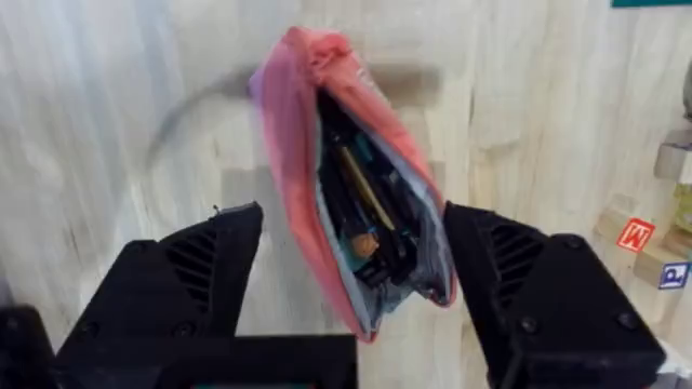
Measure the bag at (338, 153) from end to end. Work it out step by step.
Actual size ≈ 22.0 cm
Edge pixels: (283, 36), (406, 296)
Apparent size = √((406 - 283)² + (296 - 36)²) = 288 px
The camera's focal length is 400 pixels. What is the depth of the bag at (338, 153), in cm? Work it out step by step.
Distance = focal length · actual size / apparent size = 400 · 22.0 / 288 = 30.6 cm
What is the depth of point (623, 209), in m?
0.378
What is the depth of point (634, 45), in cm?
33.1
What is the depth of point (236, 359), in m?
0.097
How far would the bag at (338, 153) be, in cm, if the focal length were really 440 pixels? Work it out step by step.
Distance = focal length · actual size / apparent size = 440 · 22.0 / 288 = 33.6 cm
